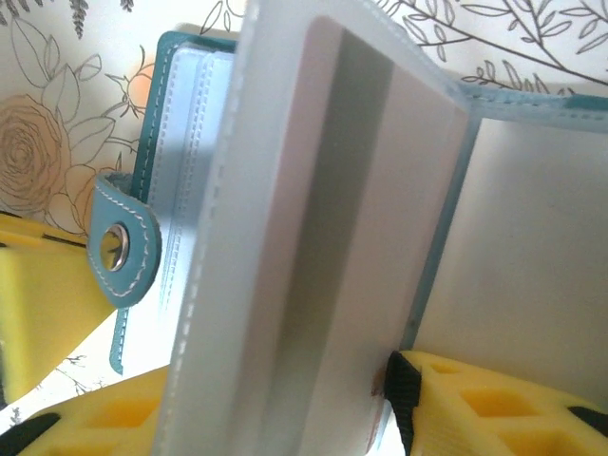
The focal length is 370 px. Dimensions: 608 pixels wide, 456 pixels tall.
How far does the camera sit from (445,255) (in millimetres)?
89

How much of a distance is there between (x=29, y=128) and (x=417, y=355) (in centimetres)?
13.9

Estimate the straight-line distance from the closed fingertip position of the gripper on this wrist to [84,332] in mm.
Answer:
61

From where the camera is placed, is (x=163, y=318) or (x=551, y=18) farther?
(x=163, y=318)

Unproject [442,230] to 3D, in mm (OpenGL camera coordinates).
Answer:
(32, -1, -88)

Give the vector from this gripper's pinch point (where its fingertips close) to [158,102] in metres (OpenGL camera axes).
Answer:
(-0.042, 0.070, -0.008)

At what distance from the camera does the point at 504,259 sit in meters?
0.086

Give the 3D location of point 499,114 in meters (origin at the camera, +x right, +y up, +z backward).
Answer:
(0.044, 0.026, -0.083)

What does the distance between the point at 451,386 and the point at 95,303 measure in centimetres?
9.1

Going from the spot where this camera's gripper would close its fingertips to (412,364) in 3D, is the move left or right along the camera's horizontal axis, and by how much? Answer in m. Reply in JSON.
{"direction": "right", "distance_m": 0.022}

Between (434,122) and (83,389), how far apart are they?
0.138 m

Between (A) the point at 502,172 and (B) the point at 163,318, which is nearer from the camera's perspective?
(A) the point at 502,172

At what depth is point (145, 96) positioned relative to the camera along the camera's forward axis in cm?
11.0

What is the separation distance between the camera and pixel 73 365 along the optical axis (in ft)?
0.414

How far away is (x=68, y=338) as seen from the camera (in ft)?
0.303

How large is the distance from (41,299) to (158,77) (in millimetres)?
63

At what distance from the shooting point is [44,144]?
122 millimetres

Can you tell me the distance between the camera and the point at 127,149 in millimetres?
113

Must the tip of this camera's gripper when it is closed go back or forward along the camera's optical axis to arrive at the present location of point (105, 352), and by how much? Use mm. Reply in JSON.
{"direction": "forward", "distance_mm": 29}

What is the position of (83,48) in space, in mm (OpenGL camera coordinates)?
(-70, 56, -114)

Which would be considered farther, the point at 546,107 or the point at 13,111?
the point at 13,111

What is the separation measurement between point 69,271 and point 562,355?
119 mm

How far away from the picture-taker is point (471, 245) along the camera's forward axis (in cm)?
8.7

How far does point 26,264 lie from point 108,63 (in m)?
0.066

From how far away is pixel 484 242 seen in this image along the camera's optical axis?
8.7cm
